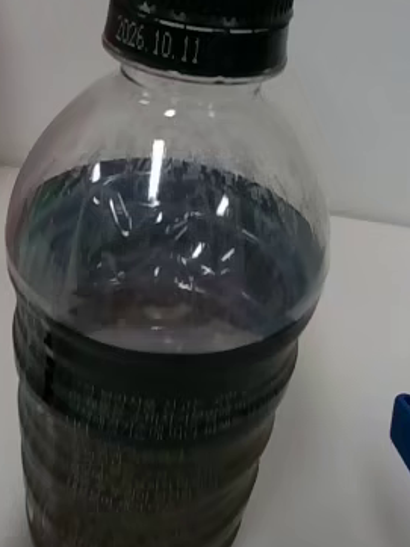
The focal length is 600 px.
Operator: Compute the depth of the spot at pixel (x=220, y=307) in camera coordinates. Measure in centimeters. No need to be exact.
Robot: 11 centimeters
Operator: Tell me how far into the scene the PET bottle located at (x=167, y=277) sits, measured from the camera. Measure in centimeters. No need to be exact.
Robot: 11 centimeters
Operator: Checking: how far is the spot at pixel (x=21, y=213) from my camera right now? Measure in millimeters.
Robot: 117 millimeters
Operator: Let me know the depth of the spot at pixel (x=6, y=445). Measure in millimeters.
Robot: 219 millimeters
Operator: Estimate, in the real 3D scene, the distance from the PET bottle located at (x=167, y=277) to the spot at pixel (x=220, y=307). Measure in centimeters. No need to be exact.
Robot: 1 centimeter
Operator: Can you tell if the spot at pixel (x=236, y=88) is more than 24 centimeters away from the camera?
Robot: no
